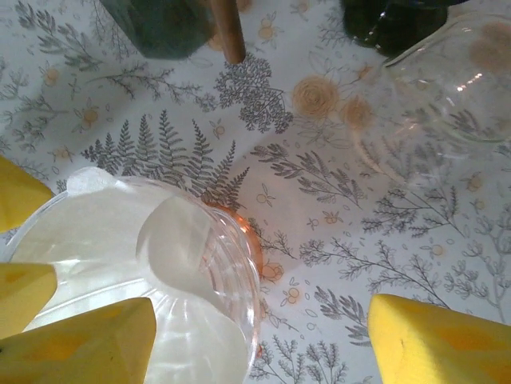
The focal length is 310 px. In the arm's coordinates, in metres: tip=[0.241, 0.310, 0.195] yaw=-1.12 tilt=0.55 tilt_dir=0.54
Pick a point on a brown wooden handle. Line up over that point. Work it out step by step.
Brown wooden handle: at (226, 15)
Spot straight below the gripper: (270, 253)
Error right in the picture ~ -0.026 m
Error up in the picture ~ 0.173 m
Picture right, in the arm's axes = (cos(yaw), sin(yaw)) = (cos(-1.12), sin(-1.12)) = (0.436, -0.900)
Picture up, in the arm's axes = (-sin(yaw), cos(yaw)) = (0.900, 0.436)
Move = error right * picture right + error up * picture up = -0.026 * (0.436, -0.900) + 0.173 * (0.900, 0.436) = (0.144, 0.099) m
Target = tip + move = (0.241, 0.310) + (0.144, 0.099) = (0.385, 0.409) m
Distance to move = sqrt(0.144**2 + 0.099**2) = 0.175 m
Lined up before the move (within 0.02 m)? 0.175 >= 0.02, so no
